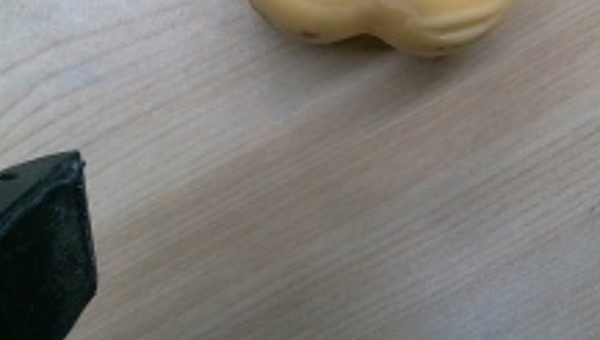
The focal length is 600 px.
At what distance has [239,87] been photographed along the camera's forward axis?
5.23 inches

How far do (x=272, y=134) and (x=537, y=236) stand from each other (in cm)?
6.5

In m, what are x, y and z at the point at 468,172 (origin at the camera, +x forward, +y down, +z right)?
(0.134, 0.001, 0.038)

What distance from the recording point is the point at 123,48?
0.13 metres

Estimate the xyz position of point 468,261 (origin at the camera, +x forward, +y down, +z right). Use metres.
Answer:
(0.136, 0.021, 0.039)

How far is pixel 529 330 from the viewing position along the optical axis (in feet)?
0.45

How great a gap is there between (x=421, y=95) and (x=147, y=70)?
0.199 feet

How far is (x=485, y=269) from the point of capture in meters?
0.14

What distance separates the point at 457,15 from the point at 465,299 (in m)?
0.07

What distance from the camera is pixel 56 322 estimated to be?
8.2cm

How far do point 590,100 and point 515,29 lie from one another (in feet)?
0.08

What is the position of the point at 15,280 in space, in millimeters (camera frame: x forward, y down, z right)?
(73, 13, -34)

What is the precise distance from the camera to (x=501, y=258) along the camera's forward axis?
13.6 centimetres

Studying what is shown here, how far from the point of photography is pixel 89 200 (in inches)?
5.34

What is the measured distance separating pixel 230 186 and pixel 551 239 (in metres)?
0.07

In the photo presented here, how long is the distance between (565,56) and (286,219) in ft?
0.24

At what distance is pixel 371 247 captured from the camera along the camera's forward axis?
136 millimetres

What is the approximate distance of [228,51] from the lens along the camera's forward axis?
0.13m
